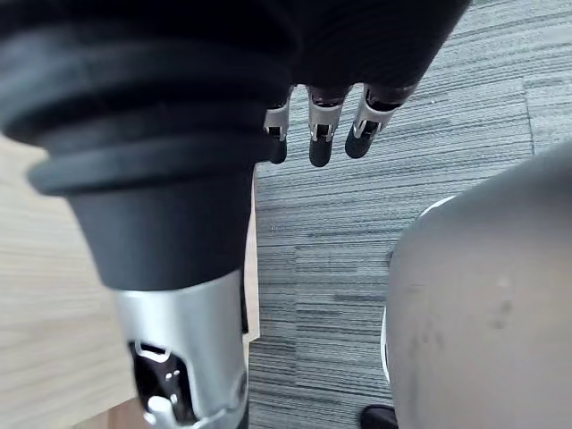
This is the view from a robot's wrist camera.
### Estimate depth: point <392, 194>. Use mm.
about 601 mm

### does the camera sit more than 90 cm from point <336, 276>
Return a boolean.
false

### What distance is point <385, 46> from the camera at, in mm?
about 72 mm

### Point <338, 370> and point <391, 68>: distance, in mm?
about 624 mm

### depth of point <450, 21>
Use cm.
about 6.4 cm

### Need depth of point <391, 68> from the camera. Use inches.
about 3.3 in

